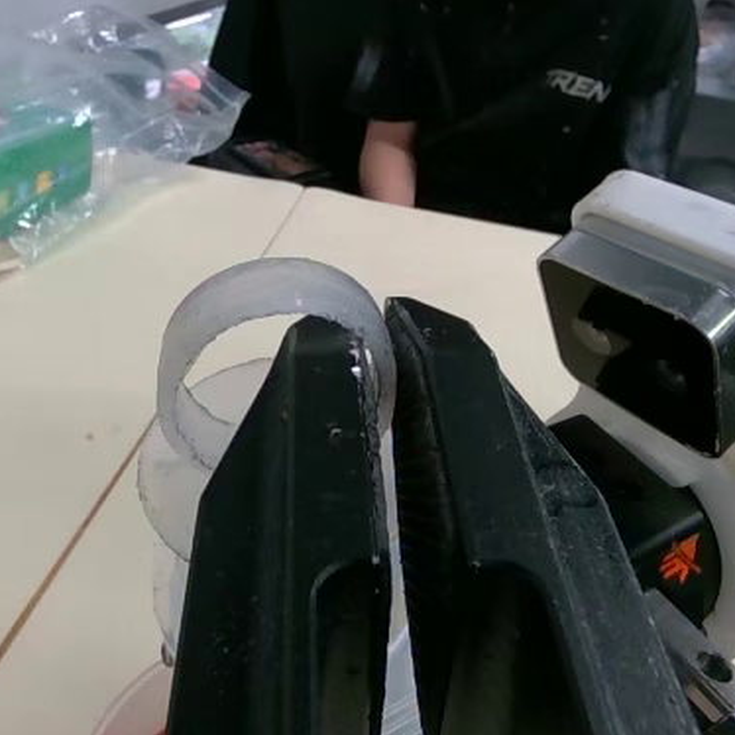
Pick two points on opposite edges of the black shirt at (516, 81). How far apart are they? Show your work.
Actual size ≈ 38.5 cm
Edge pixels: (366, 112), (696, 46)
Size in pixels = √((696 − 366)² + (112 − 46)²) = 337 px
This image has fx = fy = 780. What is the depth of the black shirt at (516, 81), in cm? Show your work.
Distance = focal length × actual size / size in pixels = 780 × 38.5 / 337 = 89.1 cm
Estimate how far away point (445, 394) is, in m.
0.075
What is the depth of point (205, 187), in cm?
69.8
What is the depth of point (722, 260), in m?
0.134
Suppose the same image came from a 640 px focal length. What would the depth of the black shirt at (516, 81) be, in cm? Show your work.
Distance = focal length × actual size / size in pixels = 640 × 38.5 / 337 = 73.1 cm
